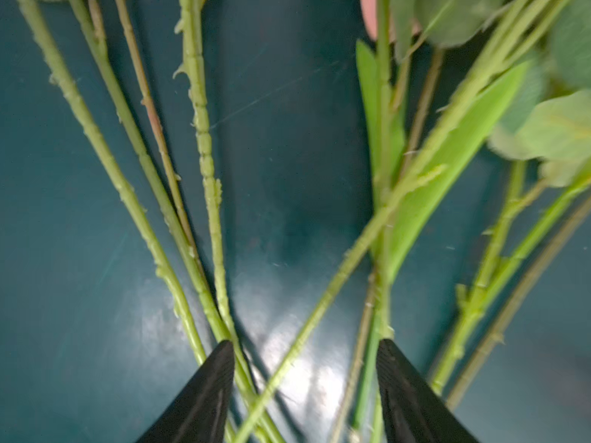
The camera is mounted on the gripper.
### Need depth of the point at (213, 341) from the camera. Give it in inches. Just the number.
5.3

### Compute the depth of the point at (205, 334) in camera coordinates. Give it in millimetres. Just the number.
135

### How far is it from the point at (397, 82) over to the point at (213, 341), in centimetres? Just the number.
15.1

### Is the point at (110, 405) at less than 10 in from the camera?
yes

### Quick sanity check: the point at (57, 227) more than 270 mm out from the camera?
no

